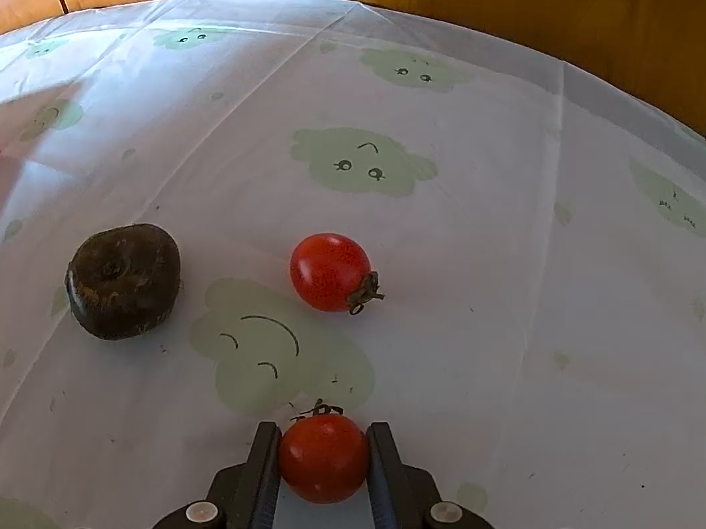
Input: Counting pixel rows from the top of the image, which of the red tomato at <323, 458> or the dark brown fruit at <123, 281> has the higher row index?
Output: the red tomato
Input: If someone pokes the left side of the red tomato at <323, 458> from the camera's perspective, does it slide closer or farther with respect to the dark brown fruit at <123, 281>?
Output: farther
